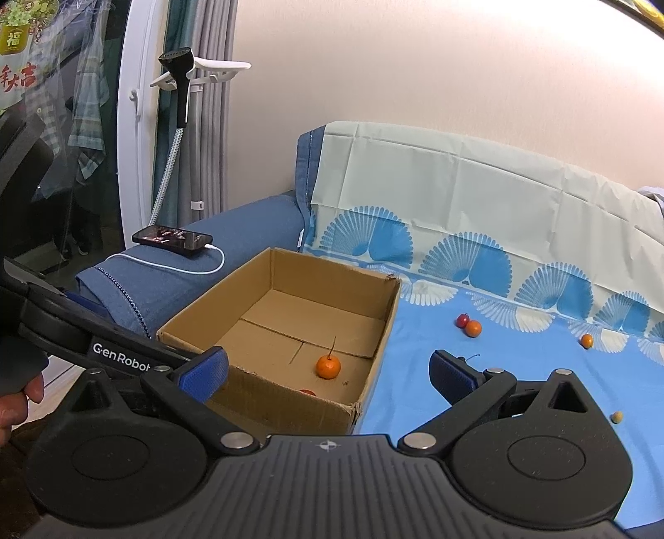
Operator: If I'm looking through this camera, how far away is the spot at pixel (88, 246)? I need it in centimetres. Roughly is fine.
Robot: Depth: 143 centimetres.
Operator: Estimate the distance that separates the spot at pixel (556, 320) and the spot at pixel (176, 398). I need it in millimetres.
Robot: Roughly 938 millimetres.
